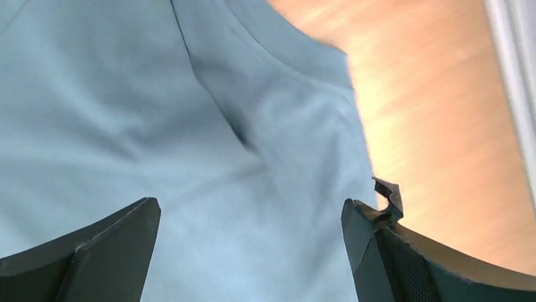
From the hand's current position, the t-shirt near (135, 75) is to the left.
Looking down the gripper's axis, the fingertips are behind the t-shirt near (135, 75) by 10.9 cm.
